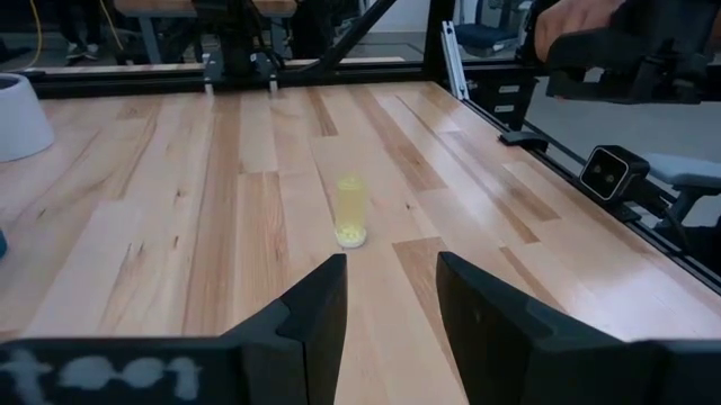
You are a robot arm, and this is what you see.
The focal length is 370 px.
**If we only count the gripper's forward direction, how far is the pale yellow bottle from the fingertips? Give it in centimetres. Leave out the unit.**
17.2

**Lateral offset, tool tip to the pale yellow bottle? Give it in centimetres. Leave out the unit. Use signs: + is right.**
-1.9

